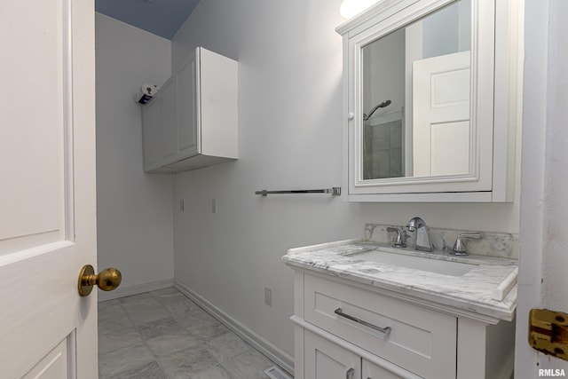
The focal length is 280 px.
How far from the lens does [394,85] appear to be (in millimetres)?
1149

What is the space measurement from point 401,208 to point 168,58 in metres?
3.19

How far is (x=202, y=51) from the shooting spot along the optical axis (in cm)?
193

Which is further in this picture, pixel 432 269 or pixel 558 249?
pixel 432 269

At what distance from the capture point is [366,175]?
120cm

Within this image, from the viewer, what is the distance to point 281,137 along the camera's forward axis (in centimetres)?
172

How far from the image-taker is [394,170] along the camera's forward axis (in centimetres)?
112

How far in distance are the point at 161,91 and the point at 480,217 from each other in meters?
2.60

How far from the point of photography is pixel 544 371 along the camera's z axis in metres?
0.33

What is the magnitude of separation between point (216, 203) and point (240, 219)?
1.32 feet

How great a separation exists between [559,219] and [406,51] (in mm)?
978

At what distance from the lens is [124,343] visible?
1.97 metres

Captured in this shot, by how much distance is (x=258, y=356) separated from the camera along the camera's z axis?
179cm

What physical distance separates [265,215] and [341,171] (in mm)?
682

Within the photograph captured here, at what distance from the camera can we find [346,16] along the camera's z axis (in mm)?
1265

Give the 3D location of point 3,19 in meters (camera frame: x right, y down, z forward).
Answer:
(-0.37, -0.23, 0.37)

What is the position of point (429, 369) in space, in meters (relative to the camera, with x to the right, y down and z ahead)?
(0.34, 0.42, 0.64)

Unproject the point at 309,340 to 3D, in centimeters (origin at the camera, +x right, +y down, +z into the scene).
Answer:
(9, 51, 93)

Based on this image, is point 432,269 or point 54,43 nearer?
point 54,43

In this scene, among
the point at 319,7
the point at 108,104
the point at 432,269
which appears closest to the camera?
the point at 432,269

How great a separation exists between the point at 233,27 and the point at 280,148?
115 centimetres

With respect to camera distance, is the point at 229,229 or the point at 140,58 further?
the point at 140,58

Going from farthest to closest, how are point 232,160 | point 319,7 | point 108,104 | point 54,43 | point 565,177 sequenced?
point 108,104 > point 232,160 > point 319,7 > point 54,43 > point 565,177
